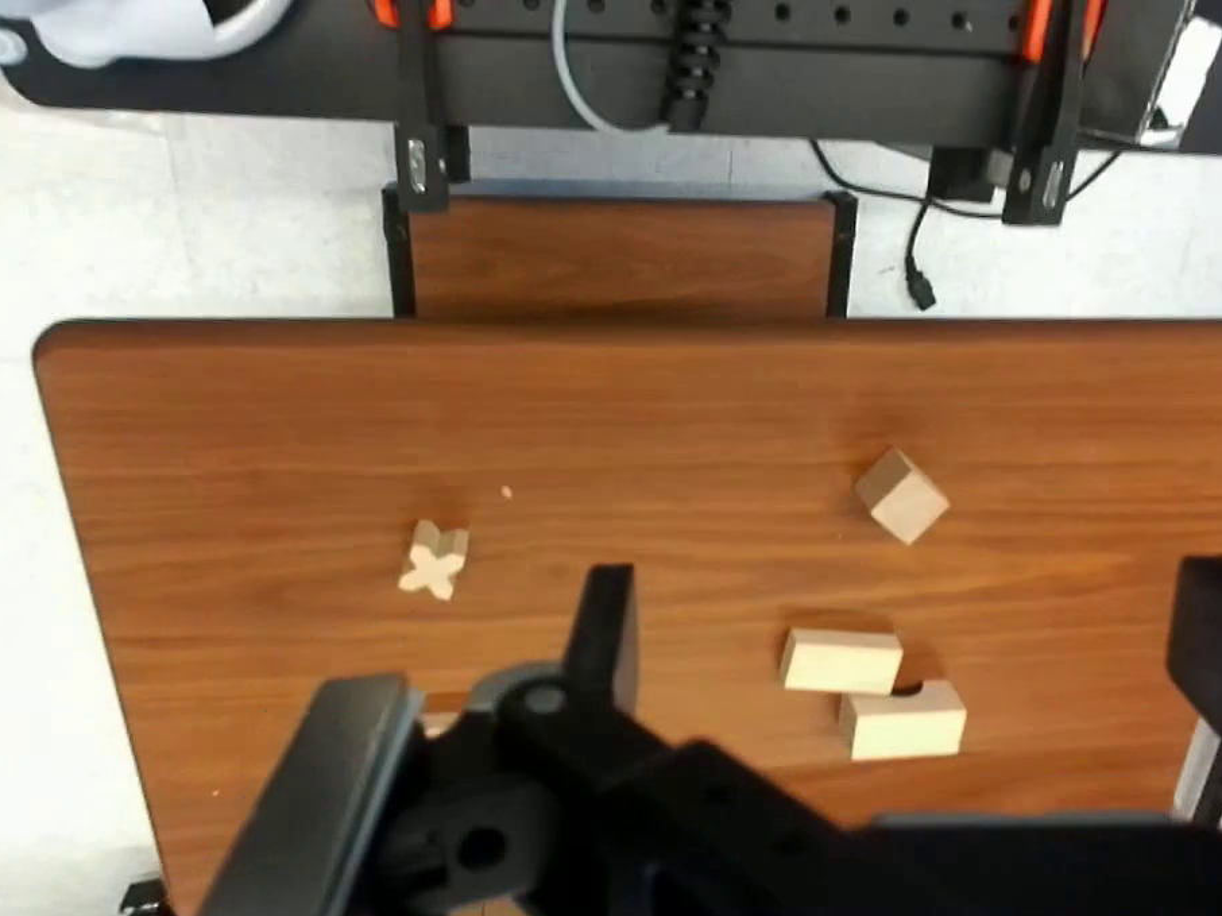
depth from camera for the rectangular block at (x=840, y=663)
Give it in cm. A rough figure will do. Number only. 53
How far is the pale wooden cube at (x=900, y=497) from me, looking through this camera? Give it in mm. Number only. 472
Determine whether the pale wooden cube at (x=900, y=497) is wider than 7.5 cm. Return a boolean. False
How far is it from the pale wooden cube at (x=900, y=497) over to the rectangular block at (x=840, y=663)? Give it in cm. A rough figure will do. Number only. 11
